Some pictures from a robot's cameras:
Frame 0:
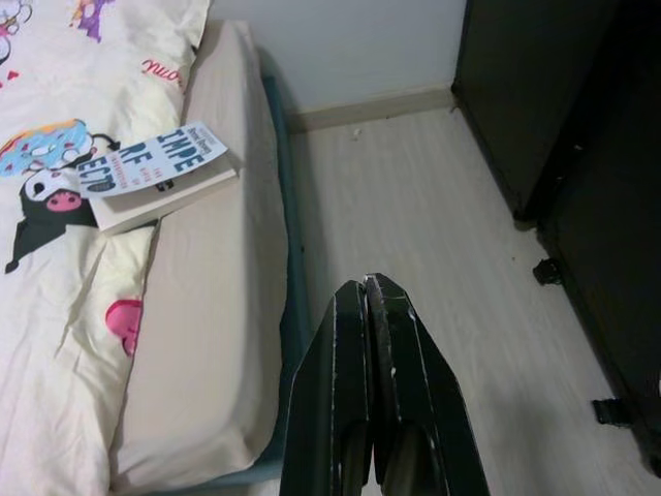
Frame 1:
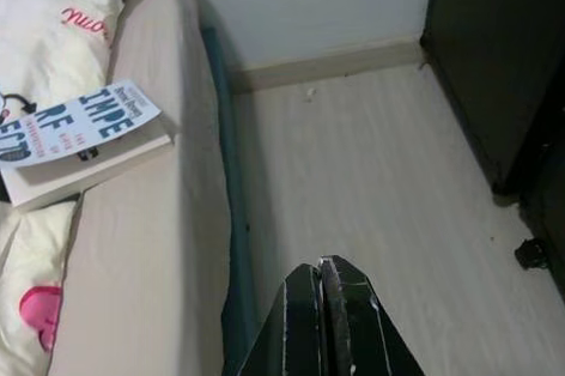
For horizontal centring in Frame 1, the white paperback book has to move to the right.
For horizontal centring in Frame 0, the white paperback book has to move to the right.
